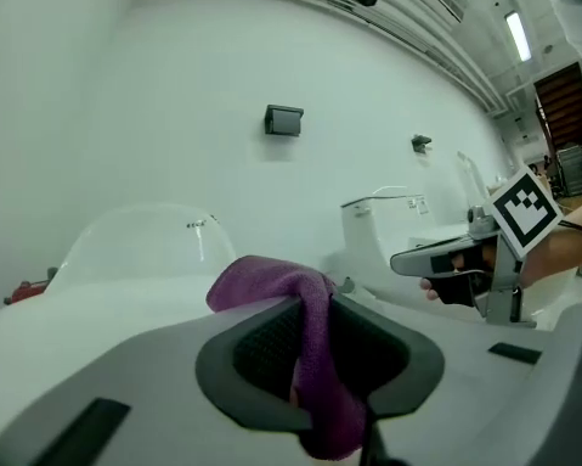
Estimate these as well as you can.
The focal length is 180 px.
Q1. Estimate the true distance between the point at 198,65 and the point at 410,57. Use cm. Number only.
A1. 208

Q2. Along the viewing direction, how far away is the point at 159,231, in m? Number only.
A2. 0.40

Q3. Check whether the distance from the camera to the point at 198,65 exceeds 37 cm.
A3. Yes.

